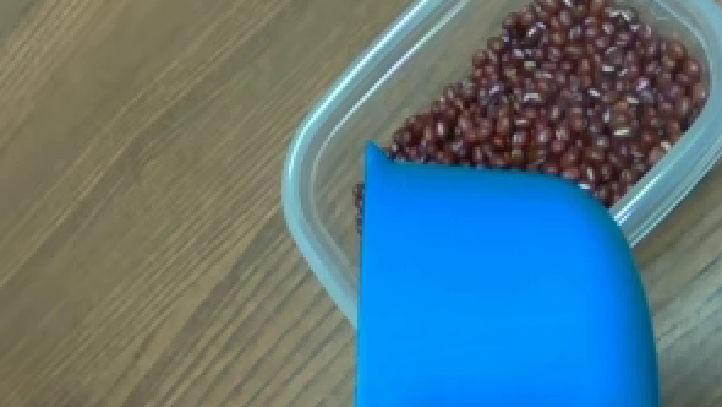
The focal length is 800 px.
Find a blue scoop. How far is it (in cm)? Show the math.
Location: (502, 300)
Edge pixels: (359, 381), (658, 393)
Apparent size = sqrt((658 - 359)^2 + (393 - 381)^2) = 299 px
Actual size ≈ 4.3 cm
Distance from the camera = focal length * actual size / apparent size = 800 * 4.3 / 299 = 11.5 cm
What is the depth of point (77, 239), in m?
0.440
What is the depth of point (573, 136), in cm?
28.8
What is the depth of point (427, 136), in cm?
31.8
